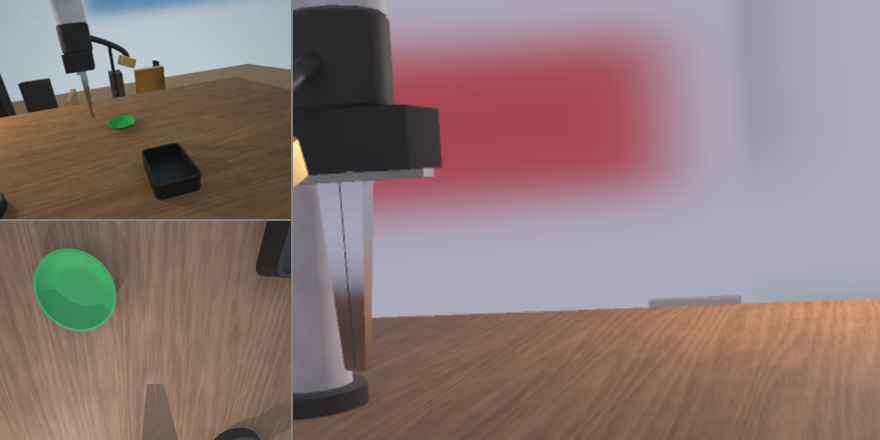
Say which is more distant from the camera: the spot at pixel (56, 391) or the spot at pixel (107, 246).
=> The spot at pixel (56, 391), it's more distant.
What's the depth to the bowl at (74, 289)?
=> Estimated at 18.4 cm.
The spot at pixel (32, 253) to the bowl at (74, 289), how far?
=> About 5.6 cm, straight-line.
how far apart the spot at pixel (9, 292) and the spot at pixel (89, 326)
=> 10.2 cm
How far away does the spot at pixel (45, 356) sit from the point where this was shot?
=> It's about 22.1 cm away.
